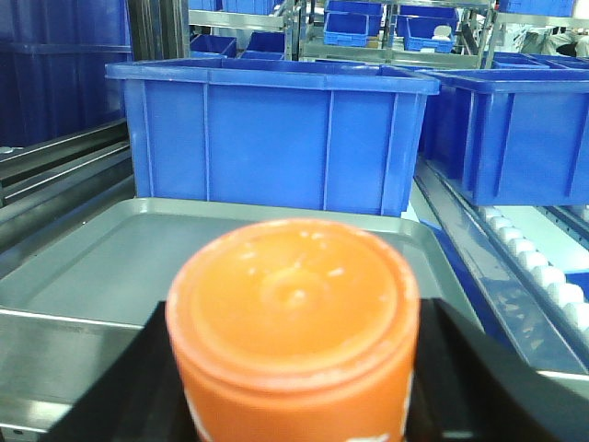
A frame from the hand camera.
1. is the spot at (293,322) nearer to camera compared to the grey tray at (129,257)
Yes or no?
yes
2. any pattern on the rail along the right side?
Yes, it has a row of evenly spaced white rollers or wheels running along it.
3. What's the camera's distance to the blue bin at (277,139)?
About 519 millimeters.
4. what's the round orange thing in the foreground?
It's a blurry, glossy orange object with a rounded shape, too out of focus to identify for certain.
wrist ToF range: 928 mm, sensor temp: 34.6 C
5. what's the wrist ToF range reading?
928 mm
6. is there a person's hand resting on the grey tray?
No, no hand there.
